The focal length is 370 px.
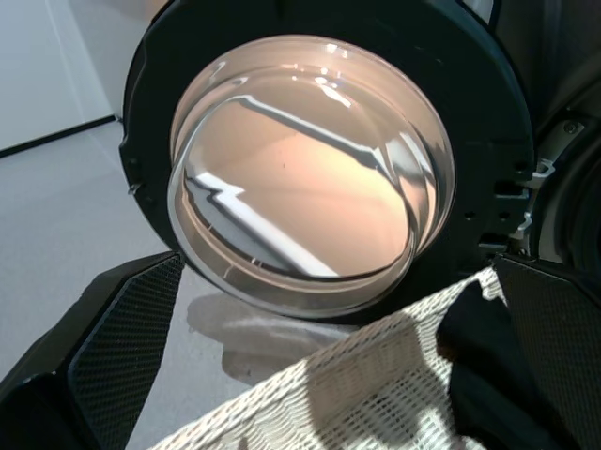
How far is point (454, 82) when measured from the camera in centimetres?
29.1

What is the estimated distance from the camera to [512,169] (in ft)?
1.072

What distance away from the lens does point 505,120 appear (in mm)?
301

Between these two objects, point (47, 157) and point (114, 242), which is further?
point (47, 157)

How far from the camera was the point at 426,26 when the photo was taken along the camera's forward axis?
0.884 ft

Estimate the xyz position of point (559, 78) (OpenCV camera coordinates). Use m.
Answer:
(0.219, -0.126, 0.308)

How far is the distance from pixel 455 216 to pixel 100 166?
1.318 m

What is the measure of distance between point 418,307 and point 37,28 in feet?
5.408

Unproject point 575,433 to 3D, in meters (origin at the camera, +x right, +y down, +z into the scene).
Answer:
(0.056, 0.042, 0.074)

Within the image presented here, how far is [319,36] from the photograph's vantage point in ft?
0.947

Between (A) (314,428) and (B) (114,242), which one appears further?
(B) (114,242)

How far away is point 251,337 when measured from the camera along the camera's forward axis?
0.755 metres

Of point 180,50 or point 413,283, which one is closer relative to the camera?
point 180,50

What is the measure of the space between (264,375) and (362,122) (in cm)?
55.1

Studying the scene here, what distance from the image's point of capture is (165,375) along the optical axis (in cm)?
71.0

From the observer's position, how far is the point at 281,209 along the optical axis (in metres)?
0.339

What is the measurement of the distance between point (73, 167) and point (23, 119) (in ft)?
1.152
